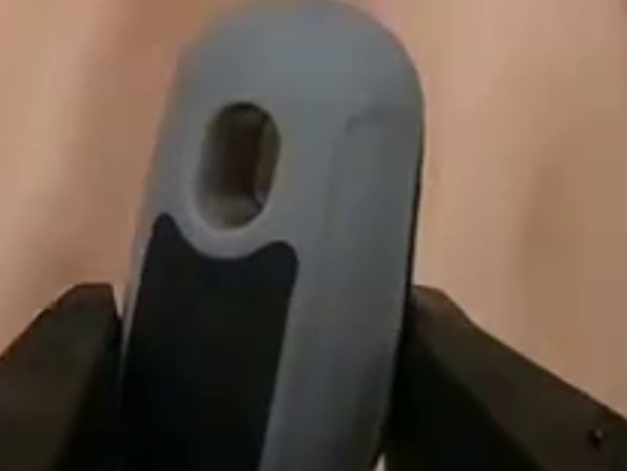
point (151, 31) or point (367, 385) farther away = point (151, 31)
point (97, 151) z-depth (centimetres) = 20.2
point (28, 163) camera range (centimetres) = 19.7
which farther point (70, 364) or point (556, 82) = point (556, 82)
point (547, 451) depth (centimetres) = 7.3
